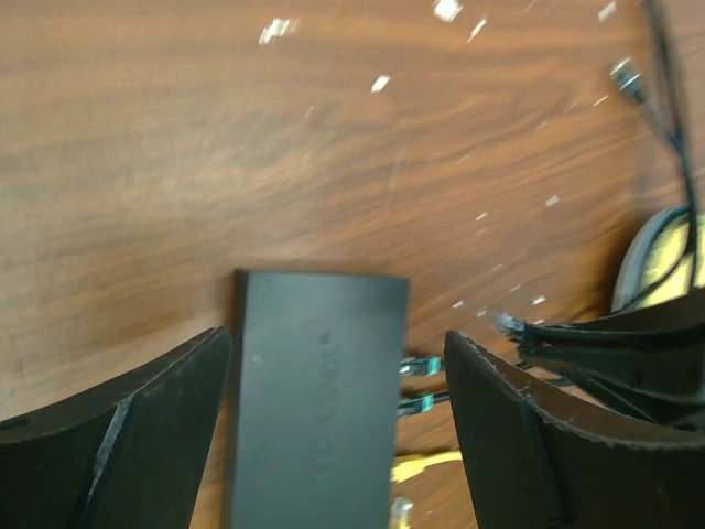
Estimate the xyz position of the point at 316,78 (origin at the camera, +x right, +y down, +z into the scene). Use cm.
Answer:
(-2.5, -10.8, 24.5)

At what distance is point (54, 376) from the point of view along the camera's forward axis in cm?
19.6

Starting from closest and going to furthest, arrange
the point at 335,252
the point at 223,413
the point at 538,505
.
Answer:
the point at 538,505, the point at 223,413, the point at 335,252

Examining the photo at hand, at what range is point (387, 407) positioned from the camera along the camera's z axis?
26.0cm

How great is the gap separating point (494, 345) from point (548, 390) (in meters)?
0.26

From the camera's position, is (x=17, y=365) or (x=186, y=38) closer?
(x=17, y=365)

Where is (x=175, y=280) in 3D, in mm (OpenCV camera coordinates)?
(-94, 6, 218)

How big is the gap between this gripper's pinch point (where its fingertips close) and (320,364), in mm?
92

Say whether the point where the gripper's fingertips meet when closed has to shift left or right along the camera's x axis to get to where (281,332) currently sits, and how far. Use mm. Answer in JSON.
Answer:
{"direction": "left", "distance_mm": 32}

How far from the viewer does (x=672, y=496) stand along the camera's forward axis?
0.05 meters

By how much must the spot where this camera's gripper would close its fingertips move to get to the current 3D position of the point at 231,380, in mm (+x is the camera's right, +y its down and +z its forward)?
(-59, 35, 77)

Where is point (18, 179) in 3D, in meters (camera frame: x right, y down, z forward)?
(-0.147, -0.038, 0.183)

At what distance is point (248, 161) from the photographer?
231 millimetres

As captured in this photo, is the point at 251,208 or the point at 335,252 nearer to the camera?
the point at 251,208

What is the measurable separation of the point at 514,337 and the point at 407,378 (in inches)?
3.17

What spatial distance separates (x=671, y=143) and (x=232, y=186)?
16.94 inches

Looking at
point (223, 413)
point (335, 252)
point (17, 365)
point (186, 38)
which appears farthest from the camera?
point (335, 252)

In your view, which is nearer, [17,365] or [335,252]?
[17,365]

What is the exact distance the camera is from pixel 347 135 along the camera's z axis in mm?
258

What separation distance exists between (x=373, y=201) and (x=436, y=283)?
7.6 centimetres

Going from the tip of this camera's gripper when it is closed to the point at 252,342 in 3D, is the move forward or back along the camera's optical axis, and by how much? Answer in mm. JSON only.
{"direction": "forward", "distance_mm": 66}

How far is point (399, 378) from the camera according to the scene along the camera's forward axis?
10.32 inches

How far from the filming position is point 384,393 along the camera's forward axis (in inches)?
10.15

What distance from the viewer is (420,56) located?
27.9 cm

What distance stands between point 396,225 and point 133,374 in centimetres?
20.3

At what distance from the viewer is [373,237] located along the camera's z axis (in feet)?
0.90

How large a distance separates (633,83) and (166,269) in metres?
0.44
